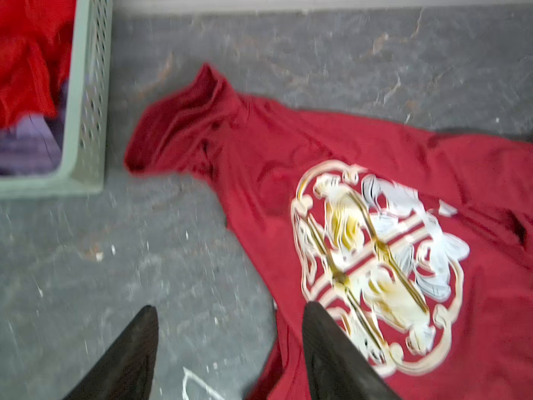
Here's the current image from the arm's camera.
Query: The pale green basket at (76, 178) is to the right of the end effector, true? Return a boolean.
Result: False
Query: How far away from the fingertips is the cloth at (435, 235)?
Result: 28.3 cm
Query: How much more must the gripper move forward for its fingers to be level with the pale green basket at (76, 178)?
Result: 12.5 cm
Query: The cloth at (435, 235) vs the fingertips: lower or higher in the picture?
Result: Higher
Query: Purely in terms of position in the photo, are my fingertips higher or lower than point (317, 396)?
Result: Higher
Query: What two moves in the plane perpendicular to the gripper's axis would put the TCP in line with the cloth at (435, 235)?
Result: Right: 22.1 cm, down: 8.6 cm
